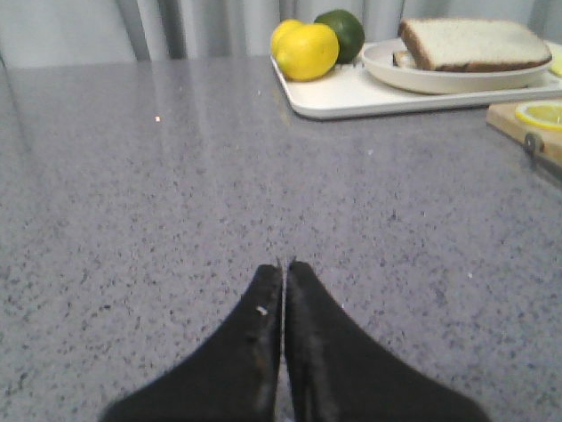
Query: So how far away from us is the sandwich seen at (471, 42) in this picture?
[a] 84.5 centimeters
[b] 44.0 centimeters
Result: [b]
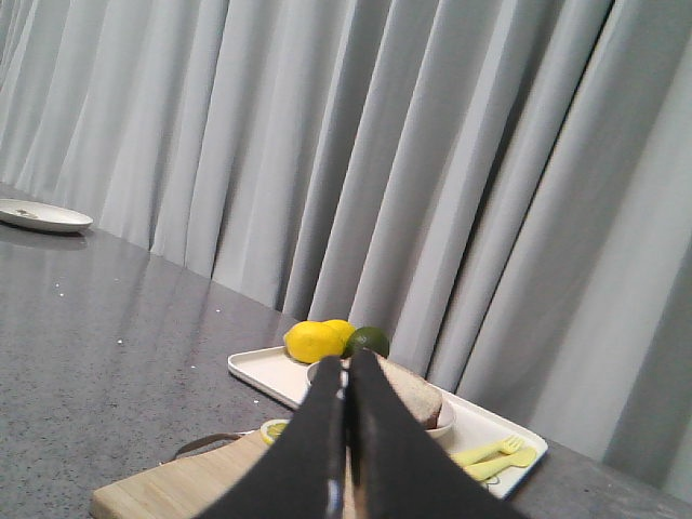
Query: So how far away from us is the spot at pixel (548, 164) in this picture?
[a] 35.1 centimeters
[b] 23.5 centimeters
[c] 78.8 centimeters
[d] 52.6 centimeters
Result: [c]
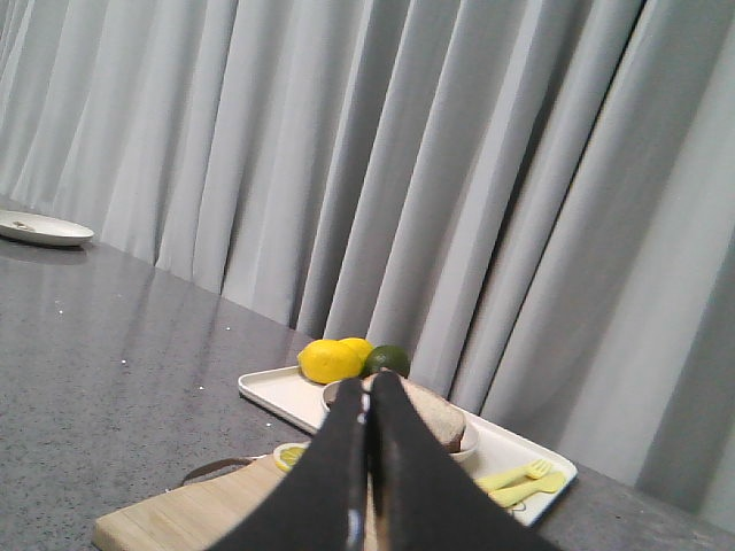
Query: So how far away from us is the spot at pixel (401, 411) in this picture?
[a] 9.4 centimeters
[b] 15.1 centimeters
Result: [a]
